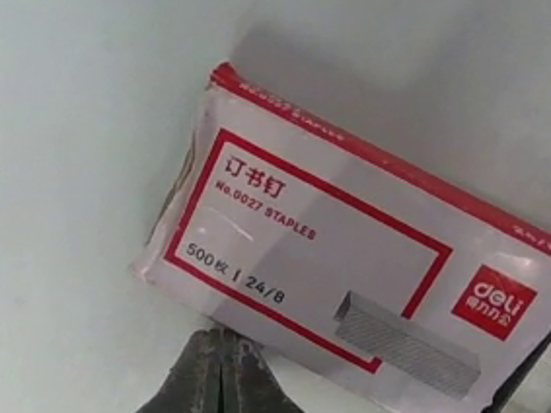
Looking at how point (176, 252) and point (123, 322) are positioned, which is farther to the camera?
point (123, 322)

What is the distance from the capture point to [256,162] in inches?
4.84

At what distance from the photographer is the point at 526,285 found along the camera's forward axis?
119mm

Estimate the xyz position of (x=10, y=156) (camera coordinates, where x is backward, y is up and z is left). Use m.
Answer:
(-0.146, 0.010, 0.052)

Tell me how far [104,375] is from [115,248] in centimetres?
2.9

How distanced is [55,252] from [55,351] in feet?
0.07

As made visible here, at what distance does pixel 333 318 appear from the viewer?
12.7cm

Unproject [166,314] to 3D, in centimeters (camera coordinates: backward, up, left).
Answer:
(-14.9, -2.2, 2.2)

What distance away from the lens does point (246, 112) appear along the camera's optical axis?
12.1cm

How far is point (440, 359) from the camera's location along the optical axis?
0.13 metres

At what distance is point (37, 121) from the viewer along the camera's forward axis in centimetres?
14.3

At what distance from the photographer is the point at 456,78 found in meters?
0.13

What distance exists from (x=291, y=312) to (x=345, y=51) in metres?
0.04

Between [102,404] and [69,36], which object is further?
[102,404]

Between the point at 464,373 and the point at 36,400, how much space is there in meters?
0.09

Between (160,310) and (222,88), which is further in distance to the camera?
(160,310)

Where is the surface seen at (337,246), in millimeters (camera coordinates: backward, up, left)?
(-124, -7, -10)

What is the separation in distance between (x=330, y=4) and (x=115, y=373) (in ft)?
0.28

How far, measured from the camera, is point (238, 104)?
0.12 metres

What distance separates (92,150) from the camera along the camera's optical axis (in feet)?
0.47

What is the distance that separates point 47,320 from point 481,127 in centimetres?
9.3
